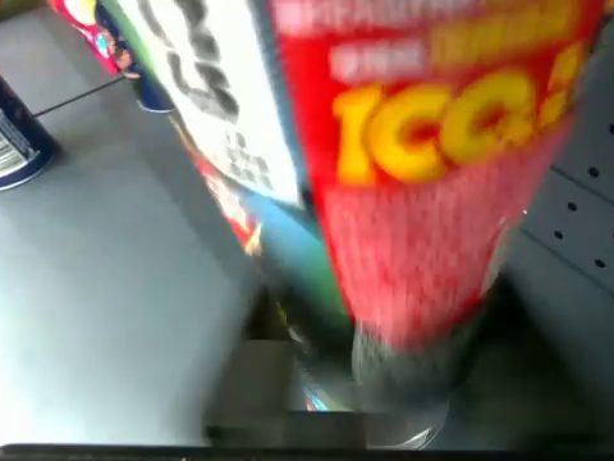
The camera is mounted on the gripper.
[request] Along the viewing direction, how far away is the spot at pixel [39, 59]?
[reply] 461 millimetres.
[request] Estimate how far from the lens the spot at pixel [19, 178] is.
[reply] 326 millimetres.
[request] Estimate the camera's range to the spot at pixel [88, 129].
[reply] 362 millimetres.
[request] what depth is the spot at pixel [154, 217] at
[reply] 288 millimetres.
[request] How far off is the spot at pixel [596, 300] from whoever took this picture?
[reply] 210 millimetres.
